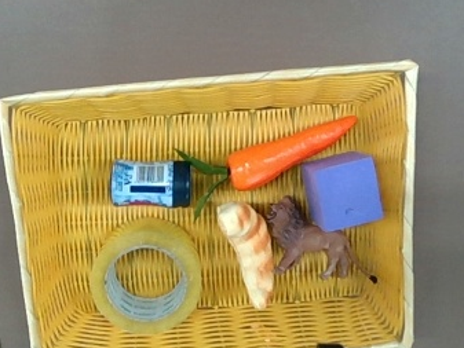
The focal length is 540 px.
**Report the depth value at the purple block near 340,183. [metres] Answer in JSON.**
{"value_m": 0.500}

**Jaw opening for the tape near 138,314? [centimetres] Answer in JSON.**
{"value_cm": 11.3}

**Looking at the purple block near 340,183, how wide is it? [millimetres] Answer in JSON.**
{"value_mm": 67}

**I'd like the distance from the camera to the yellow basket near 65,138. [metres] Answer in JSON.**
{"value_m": 0.551}

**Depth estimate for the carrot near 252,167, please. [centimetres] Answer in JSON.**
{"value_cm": 52.6}

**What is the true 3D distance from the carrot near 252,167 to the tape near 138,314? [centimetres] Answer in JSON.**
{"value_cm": 19.4}

